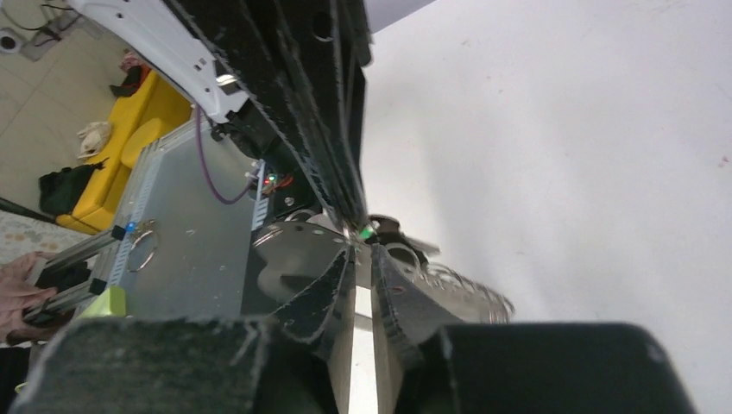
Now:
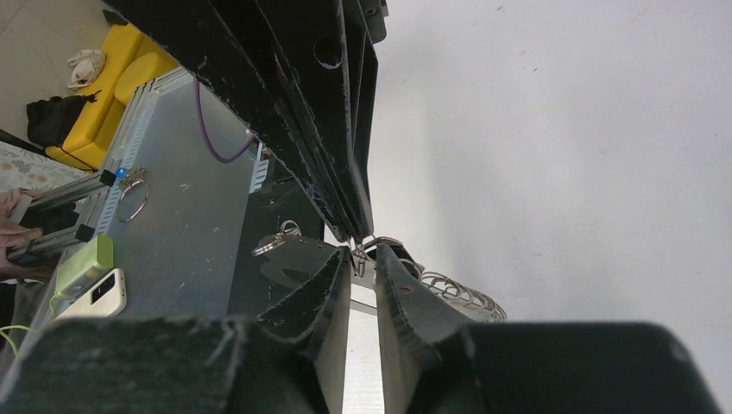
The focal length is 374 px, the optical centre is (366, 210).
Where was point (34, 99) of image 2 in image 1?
[46, 172]
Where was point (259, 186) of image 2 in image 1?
[260, 223]
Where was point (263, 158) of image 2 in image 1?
[263, 197]
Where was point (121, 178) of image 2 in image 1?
[130, 232]
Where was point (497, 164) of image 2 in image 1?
[476, 177]
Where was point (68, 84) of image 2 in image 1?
[78, 155]
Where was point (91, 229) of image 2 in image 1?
[104, 282]
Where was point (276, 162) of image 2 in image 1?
[275, 198]
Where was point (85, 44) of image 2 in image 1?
[93, 117]
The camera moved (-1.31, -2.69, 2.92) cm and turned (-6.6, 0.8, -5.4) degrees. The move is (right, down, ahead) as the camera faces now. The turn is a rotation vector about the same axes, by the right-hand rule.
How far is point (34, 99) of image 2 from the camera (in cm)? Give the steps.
In image 1: (46, 172)
Lens distortion: small
Corrected for the turn = (46, 172) rotated by (6.6, -0.8, 5.4) degrees = (36, 95)
Parallax in y = 95 - 99 = -4 px, too small to triangulate
Estimated depth ~ 214.6 cm
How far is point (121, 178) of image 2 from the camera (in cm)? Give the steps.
In image 1: (130, 232)
Lens distortion: small
Corrected for the turn = (130, 232) rotated by (6.6, -0.8, 5.4) degrees = (123, 166)
Parallax in y = 166 - 178 = -12 px
Pixels from centre = 166 - 210 = -44 px
Depth = (focal length * move down - pixels from centre * move ahead) / parallax = (374 * (-2.69) - (-44) * 2.92) / (-12) = (-1006.06 - (-128.48)) / (-12) = -877.58 / (-12) = 73.1 cm
